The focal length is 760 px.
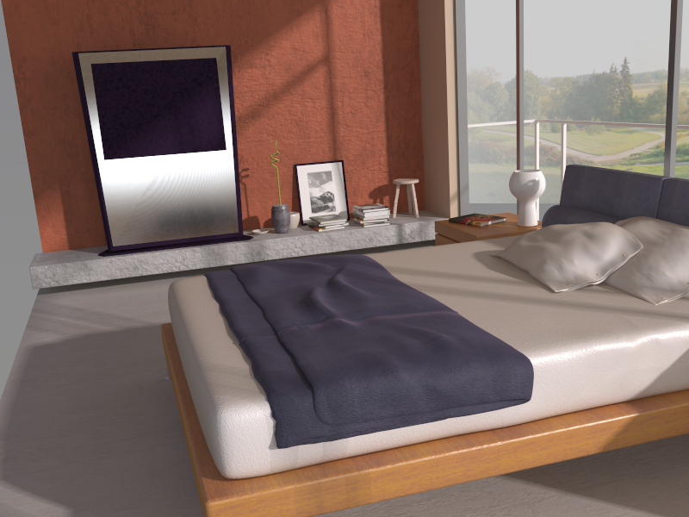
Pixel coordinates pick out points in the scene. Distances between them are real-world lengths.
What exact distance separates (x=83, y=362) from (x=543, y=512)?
2.92 m

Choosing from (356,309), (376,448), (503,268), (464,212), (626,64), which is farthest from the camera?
(626,64)

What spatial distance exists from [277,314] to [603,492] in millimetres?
1403

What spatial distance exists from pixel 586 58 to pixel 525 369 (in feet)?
69.7

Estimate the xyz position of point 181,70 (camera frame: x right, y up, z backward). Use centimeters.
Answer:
(-130, 149, -614)

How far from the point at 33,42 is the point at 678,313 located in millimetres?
5332

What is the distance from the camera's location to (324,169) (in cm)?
703

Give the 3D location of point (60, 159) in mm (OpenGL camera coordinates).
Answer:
(-2351, 815, -6384)

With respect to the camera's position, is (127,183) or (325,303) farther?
(127,183)

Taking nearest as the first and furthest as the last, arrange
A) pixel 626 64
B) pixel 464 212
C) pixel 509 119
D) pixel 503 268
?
1. pixel 503 268
2. pixel 464 212
3. pixel 626 64
4. pixel 509 119

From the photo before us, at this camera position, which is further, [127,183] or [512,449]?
[127,183]

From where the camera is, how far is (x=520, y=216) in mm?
4759

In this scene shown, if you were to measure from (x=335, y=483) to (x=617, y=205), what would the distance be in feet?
7.87

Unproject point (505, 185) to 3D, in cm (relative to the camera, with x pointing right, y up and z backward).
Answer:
(496, 224, -2360)

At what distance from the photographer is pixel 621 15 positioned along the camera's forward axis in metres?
21.3

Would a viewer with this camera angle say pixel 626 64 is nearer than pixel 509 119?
Yes

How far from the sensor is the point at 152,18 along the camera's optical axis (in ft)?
20.9

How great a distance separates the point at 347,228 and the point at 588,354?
13.8 feet

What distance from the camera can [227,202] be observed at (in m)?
6.38

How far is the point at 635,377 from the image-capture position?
270 cm

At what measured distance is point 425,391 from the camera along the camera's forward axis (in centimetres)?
242

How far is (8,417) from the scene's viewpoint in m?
3.75

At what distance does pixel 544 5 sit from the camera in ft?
72.3
